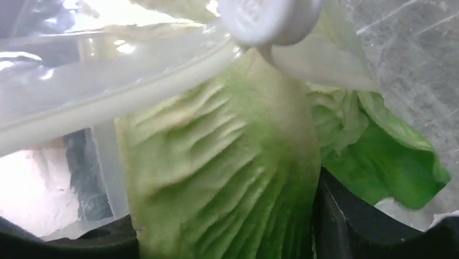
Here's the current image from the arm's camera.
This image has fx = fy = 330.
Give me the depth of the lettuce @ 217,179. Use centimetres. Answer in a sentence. The lettuce @ 217,179 appears at a camera distance of 9.4 centimetres.
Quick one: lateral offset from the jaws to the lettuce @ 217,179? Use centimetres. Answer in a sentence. Seen from the wrist camera, the lettuce @ 217,179 is offset from the fingertips by 1.2 centimetres left.
